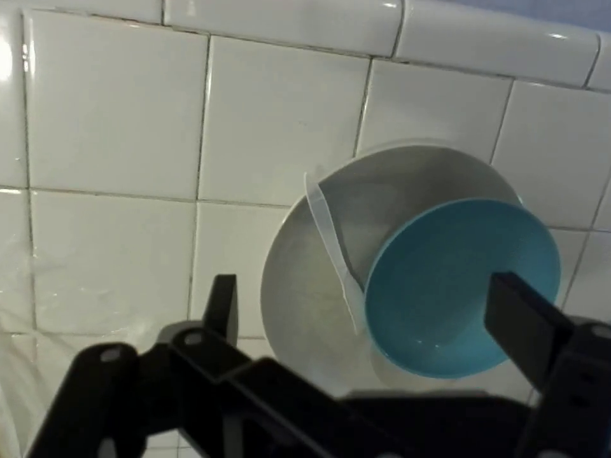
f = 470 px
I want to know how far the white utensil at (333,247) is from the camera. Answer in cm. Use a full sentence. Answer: The white utensil at (333,247) lies at roughly 34.0 cm from the camera.
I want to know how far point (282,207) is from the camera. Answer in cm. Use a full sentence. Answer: Point (282,207) lies at roughly 34.7 cm from the camera.
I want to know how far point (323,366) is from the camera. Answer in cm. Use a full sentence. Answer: Point (323,366) lies at roughly 37.8 cm from the camera.
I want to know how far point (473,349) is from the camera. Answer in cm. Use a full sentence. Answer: Point (473,349) lies at roughly 38.2 cm from the camera.
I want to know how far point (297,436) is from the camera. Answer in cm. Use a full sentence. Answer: Point (297,436) lies at roughly 7.8 cm from the camera.
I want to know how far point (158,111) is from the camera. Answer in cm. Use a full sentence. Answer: Point (158,111) lies at roughly 30.4 cm from the camera.
